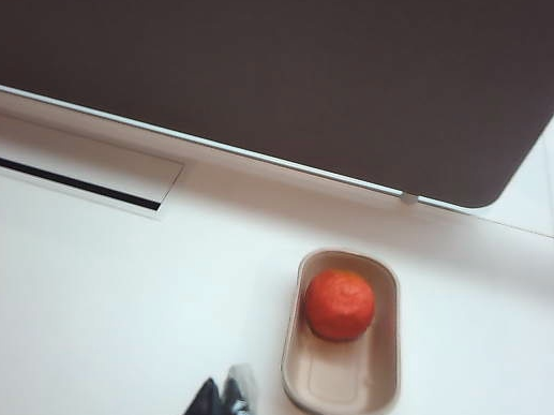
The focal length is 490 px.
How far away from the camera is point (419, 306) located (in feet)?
1.83

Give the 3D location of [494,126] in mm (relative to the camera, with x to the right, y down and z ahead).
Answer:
(227, -85, 514)

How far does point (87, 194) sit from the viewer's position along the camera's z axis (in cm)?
60.9

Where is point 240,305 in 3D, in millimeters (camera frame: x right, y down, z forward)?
(-40, 107, 536)

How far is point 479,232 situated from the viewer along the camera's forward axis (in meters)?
0.63

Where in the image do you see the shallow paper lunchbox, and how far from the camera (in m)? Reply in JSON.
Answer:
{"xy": [383, 375], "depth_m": 0.478}

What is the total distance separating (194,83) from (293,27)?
5.73 inches

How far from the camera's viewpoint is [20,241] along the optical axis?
1.828 feet

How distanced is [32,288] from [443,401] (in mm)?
441

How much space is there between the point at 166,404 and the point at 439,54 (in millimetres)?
420

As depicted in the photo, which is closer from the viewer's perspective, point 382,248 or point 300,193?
point 382,248

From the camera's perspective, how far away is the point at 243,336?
51.5cm

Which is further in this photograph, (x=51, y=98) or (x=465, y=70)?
(x=51, y=98)

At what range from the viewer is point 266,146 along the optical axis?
61.8 centimetres

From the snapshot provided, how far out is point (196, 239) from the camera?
0.58 m

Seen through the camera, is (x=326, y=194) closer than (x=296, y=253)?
No

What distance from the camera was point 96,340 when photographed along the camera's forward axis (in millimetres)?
496

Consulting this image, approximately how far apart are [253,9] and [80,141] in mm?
333
